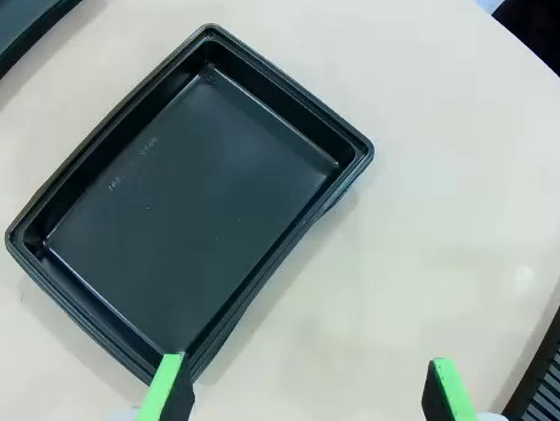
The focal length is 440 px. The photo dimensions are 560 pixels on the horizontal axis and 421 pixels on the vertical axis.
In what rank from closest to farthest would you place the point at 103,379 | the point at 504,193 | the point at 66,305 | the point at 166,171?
the point at 66,305
the point at 103,379
the point at 166,171
the point at 504,193

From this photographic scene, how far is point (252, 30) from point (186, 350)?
0.735 ft

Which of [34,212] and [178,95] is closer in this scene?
[34,212]

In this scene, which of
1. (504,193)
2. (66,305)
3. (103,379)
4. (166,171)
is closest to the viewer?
(66,305)

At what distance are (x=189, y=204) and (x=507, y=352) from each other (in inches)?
9.44

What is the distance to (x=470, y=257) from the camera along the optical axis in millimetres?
278

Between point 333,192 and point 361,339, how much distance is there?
0.093m

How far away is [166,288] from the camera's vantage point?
0.253 m

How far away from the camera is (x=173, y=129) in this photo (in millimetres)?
276

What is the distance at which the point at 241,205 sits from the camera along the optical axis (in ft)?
0.884

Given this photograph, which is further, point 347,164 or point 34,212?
point 347,164

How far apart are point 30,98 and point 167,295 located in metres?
0.176

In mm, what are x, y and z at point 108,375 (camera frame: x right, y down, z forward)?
(-106, 98, 237)

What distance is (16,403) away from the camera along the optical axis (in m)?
0.225

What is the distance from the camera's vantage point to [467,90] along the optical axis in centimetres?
30.9

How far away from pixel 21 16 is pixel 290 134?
0.800ft

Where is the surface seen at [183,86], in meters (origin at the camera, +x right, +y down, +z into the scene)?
(-0.065, -0.083, 0.279)

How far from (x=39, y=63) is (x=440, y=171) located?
305 millimetres

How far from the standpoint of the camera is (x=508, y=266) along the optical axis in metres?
0.280

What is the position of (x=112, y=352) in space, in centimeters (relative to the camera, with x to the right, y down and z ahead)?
(-9.1, 7.4, 21.2)

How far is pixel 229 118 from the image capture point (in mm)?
282

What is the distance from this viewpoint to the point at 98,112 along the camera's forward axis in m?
0.275

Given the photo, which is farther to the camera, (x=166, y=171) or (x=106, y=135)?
(x=166, y=171)
